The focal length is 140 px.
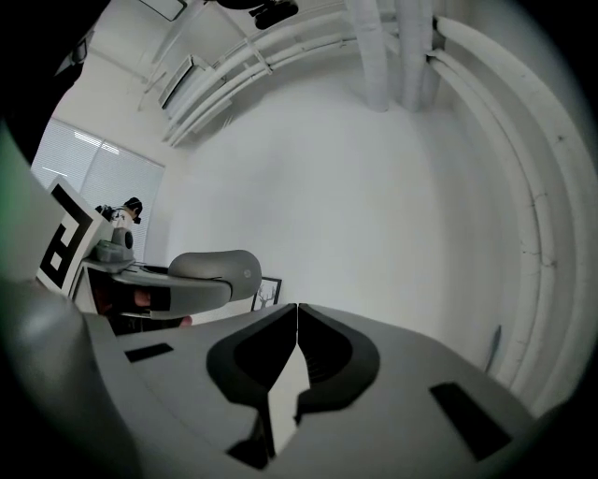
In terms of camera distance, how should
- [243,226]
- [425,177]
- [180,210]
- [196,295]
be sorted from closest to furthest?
1. [196,295]
2. [425,177]
3. [243,226]
4. [180,210]

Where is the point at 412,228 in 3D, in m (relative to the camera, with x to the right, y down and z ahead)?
(0.451, -0.032, 0.488)

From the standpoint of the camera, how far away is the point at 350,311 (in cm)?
53.8

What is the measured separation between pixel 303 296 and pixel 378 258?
1.235ft

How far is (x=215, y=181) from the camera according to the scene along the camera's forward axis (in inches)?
45.95

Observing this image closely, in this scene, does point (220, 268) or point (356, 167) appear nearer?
point (220, 268)

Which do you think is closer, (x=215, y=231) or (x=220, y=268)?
(x=220, y=268)

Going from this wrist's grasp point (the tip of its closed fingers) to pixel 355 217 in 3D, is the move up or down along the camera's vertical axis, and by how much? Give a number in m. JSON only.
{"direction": "up", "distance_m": 0.137}

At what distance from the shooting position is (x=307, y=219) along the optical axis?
693 millimetres

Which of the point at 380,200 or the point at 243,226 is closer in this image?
the point at 380,200

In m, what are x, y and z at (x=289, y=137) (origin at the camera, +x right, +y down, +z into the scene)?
(-0.084, -0.675, 0.853)

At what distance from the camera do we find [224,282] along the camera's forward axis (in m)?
0.133

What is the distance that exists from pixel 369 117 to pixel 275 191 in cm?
72.0

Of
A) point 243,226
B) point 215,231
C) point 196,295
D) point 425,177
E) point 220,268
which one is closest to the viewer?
point 196,295

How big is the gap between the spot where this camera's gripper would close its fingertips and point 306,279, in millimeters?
560

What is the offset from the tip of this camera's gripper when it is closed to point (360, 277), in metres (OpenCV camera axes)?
(0.250, 0.116, 0.442)

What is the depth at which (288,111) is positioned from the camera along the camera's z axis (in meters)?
0.924

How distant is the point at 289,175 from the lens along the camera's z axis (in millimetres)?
791

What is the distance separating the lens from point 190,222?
4.162 feet

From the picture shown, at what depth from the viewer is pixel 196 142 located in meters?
1.809

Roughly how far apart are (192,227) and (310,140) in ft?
4.409

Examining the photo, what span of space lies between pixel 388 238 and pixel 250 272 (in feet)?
1.816

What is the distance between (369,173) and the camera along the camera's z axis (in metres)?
0.596

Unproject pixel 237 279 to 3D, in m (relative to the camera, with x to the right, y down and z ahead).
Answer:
(-0.071, 0.048, 0.147)

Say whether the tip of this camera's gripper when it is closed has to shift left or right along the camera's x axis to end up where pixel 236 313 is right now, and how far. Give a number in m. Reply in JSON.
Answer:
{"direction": "left", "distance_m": 0.396}

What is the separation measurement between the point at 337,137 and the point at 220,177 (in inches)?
41.55

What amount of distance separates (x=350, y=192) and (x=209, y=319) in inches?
50.60
